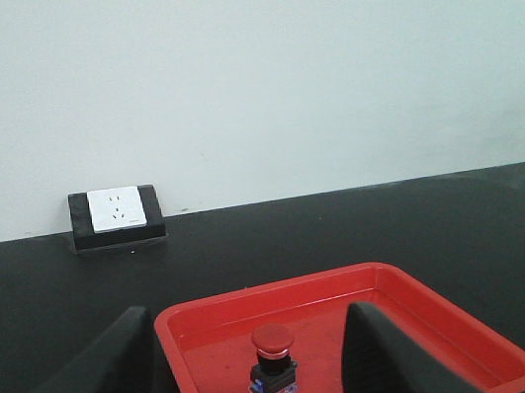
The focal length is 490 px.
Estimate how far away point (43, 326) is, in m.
0.60
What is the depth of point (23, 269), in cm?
74.4
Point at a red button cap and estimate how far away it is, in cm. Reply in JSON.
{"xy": [273, 340], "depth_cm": 43.7}
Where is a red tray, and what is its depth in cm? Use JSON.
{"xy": [203, 333], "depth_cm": 57.6}
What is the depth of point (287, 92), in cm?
93.5
